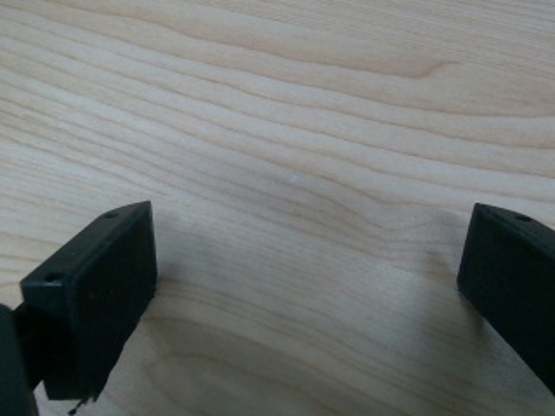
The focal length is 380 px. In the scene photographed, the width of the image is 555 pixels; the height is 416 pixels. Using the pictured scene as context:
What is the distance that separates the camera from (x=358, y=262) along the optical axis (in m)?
0.105

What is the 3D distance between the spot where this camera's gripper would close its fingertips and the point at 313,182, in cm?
1.5

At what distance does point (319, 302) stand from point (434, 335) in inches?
1.18

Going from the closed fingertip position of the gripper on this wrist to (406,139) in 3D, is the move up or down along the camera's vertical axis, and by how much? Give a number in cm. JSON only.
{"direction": "up", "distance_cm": 2.9}

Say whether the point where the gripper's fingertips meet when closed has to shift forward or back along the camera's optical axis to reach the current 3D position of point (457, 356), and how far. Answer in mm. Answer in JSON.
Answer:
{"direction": "back", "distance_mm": 18}

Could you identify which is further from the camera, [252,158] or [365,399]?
[252,158]

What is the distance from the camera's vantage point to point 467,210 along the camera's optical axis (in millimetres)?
113

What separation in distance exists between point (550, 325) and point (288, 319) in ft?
0.182

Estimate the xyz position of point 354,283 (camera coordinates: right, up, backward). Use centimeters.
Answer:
(2.1, -2.0, -10.2)

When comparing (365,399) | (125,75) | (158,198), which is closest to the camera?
(365,399)

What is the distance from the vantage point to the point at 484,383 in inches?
3.62

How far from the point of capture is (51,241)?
107 mm

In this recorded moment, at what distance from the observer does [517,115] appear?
5.09 inches

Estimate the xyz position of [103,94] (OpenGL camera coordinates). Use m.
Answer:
(-0.062, 0.040, -0.132)

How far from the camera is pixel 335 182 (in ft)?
0.380

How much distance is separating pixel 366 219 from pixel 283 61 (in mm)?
69

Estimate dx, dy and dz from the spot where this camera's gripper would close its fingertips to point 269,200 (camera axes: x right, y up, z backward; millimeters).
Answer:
(-9, 9, -1)

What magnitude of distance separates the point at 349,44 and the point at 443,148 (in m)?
0.055

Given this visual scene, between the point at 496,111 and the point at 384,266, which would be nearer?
the point at 384,266

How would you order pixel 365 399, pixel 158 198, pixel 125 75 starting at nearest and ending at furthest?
pixel 365 399, pixel 158 198, pixel 125 75

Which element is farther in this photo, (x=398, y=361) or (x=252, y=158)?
(x=252, y=158)

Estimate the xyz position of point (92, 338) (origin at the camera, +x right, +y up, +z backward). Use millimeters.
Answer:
(-32, -23, -65)

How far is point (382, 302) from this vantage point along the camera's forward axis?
0.100m

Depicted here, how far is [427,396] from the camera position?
9.0 cm

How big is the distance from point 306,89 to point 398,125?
3.4 centimetres

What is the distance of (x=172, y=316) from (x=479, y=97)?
4.87 inches

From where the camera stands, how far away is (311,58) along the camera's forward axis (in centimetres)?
14.1
